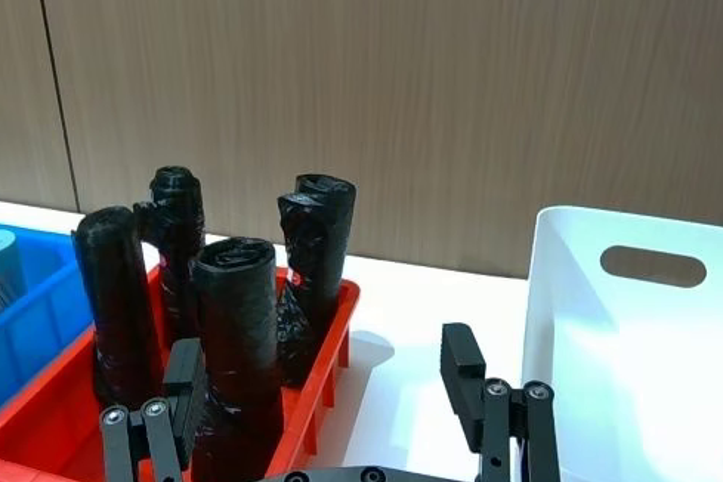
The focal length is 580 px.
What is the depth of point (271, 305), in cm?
34.4
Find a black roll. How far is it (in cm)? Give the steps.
Position in the image: (126, 365)
Endpoints: (92, 312), (149, 304)
Span in pixels = sqrt((149 - 92)^2 + (312 - 304)^2) = 58 px
Physical span: about 3.7 cm
Depth = focal length * physical span / span in pixels = 580 * 3.7 / 58 = 37.0 cm
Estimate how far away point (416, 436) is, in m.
0.418
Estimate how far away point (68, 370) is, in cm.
38.6
